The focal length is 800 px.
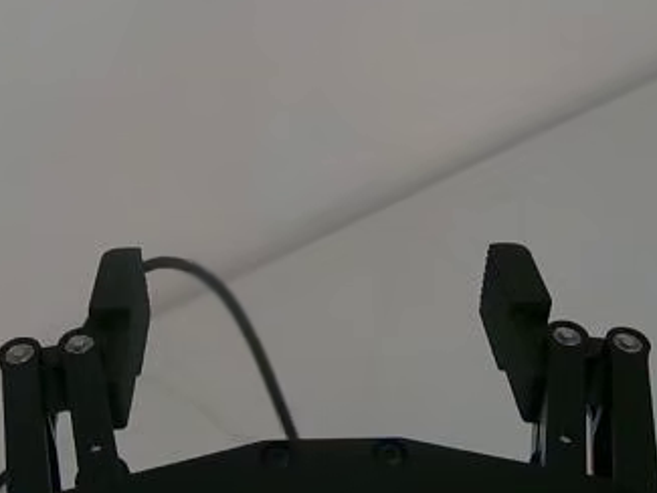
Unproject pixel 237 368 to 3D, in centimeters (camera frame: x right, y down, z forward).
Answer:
(-4.5, 6.0, 39.8)

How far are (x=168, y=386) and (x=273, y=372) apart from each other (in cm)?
5.4

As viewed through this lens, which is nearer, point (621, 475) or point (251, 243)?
point (621, 475)

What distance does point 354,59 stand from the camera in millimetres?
444

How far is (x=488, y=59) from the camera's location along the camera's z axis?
50.0cm

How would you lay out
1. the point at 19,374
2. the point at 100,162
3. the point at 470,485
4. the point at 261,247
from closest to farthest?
the point at 470,485 → the point at 19,374 → the point at 100,162 → the point at 261,247

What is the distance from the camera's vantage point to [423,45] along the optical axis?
0.467 meters

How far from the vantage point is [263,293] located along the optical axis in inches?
17.52

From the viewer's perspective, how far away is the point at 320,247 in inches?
18.54

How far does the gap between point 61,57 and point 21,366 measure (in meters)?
0.243

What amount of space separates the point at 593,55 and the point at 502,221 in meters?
0.173

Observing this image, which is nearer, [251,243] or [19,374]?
[19,374]

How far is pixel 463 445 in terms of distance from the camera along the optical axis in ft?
1.098

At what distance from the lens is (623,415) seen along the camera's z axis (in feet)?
0.464

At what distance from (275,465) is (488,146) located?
0.437 metres

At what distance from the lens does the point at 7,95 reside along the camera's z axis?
0.348 m

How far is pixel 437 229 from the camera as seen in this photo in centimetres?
46.2

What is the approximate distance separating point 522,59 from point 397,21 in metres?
0.110

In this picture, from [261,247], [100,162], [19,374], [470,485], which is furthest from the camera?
[261,247]

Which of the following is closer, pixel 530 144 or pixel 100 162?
pixel 100 162

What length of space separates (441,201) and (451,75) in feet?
0.255

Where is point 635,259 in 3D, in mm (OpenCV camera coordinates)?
(154, 6, 410)

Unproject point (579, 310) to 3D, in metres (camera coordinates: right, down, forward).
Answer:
(0.118, 0.029, 0.386)
